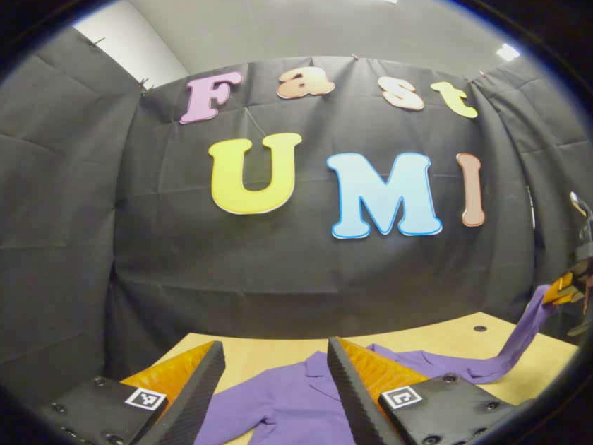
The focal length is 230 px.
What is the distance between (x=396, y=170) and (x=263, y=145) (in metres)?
0.516

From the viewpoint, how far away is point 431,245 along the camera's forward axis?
0.711 metres

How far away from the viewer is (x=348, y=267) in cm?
71.7

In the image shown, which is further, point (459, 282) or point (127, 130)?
point (127, 130)

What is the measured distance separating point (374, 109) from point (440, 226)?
0.587 m

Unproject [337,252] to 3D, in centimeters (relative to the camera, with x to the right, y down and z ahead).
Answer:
(13.5, 11.0, 72.8)

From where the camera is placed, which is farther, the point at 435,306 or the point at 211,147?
the point at 211,147

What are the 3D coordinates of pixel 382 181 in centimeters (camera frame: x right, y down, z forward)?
(30.4, -16.8, 74.7)

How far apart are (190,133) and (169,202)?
38.8cm

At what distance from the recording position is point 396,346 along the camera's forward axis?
55.4cm

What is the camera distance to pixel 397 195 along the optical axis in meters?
0.731

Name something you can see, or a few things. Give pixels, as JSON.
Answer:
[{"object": "shirt", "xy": [289, 417]}]

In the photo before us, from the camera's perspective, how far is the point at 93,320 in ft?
1.930

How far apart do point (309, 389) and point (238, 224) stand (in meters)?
0.628

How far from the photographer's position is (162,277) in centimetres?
76.9

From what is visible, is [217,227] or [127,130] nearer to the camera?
[217,227]

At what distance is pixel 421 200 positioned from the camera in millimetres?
725

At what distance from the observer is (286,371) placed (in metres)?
0.452
